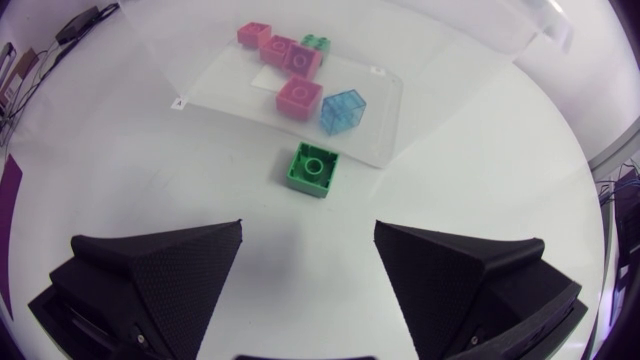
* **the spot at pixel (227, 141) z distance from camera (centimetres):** 19.5
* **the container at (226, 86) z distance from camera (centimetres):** 22.4
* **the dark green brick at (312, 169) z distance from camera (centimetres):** 17.5
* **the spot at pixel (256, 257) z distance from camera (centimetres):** 15.5
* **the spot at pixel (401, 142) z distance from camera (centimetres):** 20.7
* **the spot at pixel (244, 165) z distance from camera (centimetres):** 18.6
